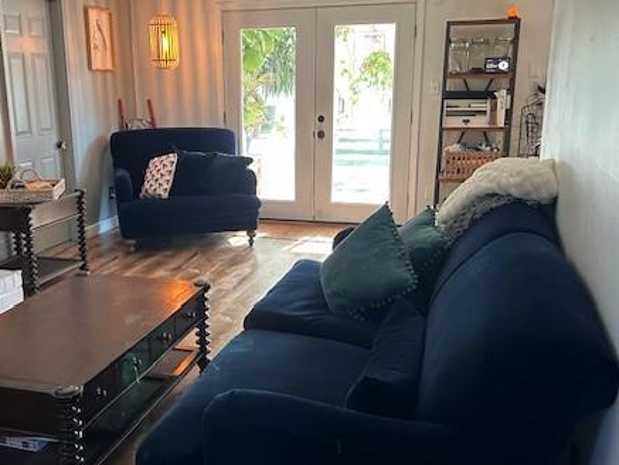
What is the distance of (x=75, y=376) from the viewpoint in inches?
81.9

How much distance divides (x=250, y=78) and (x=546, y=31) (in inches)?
98.0

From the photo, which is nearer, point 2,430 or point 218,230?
point 2,430

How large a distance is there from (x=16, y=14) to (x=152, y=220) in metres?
1.78

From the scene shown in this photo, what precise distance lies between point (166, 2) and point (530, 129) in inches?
132

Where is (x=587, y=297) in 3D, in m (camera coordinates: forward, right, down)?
(1.66, 0.66, 0.15)

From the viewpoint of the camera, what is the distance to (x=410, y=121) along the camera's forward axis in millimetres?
5909

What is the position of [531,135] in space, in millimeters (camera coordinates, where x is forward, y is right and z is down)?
(5641, 1786, -781)

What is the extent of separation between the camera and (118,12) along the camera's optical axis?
601 centimetres

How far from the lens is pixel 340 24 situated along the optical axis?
5882 millimetres

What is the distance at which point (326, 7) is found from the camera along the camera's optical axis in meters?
5.86

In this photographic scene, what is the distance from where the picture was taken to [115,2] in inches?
234

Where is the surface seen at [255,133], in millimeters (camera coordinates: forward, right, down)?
(6306, -505, -916)

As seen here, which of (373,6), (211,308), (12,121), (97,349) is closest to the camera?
(97,349)

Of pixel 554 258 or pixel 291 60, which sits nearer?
pixel 554 258

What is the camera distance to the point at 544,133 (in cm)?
395

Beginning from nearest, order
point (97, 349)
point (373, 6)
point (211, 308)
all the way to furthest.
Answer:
point (97, 349)
point (211, 308)
point (373, 6)

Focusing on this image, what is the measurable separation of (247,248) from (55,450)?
3205 mm

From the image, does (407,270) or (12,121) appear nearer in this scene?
(407,270)

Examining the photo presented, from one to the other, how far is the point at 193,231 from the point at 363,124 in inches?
72.7

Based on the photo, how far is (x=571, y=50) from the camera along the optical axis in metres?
2.69

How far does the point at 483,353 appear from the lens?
56.7 inches

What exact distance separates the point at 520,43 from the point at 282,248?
2491mm
